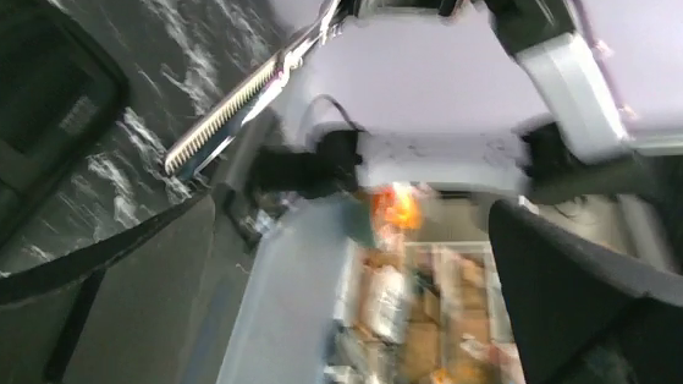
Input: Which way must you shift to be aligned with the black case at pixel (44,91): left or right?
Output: left
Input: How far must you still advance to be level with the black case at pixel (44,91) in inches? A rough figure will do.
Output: 5
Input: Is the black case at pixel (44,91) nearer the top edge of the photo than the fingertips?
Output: yes
